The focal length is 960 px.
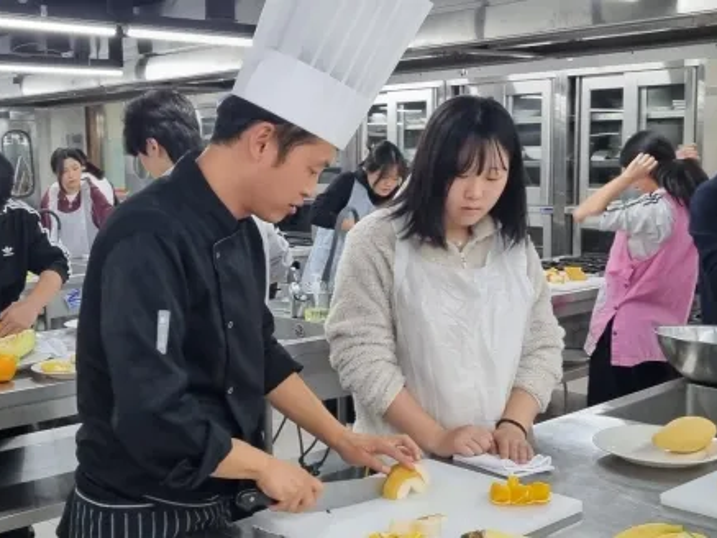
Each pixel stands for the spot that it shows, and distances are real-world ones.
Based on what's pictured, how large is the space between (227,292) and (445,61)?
6.09m

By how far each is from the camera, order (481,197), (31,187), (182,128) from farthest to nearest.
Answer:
(31,187)
(182,128)
(481,197)

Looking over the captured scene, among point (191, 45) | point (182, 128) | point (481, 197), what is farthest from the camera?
point (191, 45)

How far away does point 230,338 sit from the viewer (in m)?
1.44

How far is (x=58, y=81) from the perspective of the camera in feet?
31.0

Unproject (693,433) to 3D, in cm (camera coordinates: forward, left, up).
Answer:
(180, -61, -30)

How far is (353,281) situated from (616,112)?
16.8 feet

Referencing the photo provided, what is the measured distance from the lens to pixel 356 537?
140 centimetres

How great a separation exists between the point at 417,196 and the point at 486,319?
0.28m

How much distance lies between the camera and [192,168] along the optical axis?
4.82 feet

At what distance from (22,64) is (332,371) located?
452 centimetres

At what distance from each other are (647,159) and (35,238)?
217 centimetres

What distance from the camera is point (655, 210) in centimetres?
344

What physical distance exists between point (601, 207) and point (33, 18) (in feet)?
10.1

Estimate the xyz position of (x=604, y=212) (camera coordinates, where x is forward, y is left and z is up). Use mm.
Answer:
(3702, -925, 213)

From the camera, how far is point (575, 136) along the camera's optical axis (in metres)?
6.87

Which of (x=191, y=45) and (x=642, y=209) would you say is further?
(x=191, y=45)

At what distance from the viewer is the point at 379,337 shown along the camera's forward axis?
193cm

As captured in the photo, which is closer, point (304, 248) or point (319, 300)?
point (319, 300)

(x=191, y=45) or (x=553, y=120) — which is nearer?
(x=553, y=120)

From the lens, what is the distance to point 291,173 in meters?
1.42

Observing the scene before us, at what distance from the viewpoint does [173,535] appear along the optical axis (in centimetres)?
148

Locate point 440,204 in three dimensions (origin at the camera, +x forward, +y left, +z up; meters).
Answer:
(1.90, -0.16, 0.13)
